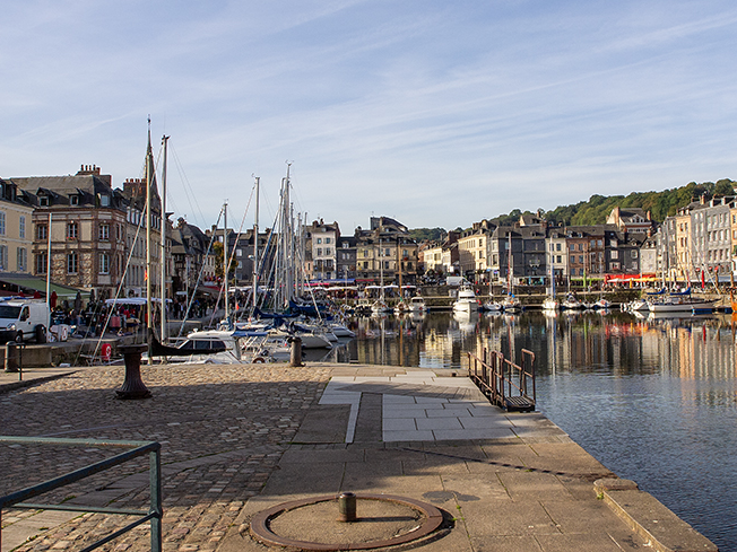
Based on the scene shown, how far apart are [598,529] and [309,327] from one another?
45.7 m

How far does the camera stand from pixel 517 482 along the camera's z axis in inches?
409

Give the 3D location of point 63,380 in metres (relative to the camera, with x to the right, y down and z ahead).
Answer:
(-8.65, 2.99, 24.07)

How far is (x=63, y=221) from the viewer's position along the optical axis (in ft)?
224

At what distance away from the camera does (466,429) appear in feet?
47.5

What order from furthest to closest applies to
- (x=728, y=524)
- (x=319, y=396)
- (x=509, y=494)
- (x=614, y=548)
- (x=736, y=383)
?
(x=736, y=383)
(x=319, y=396)
(x=728, y=524)
(x=509, y=494)
(x=614, y=548)

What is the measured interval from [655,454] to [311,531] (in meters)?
13.9

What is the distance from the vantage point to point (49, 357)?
32689 mm

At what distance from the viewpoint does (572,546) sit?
7799 mm

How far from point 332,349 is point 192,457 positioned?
1633 inches

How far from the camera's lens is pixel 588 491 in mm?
9882

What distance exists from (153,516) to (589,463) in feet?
26.1

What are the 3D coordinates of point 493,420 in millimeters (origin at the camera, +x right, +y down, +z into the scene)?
(2420, 2791, 15463)

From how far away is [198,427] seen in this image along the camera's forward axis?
15.4m

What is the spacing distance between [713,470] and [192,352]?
27609mm

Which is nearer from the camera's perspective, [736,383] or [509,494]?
[509,494]

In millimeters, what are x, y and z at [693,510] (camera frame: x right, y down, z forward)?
(6144, 4453, 14883)

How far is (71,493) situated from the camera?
1043 centimetres

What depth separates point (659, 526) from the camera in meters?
8.02

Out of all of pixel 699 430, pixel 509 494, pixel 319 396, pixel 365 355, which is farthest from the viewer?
pixel 365 355

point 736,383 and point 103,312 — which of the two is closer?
point 736,383

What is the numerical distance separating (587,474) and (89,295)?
62562 millimetres
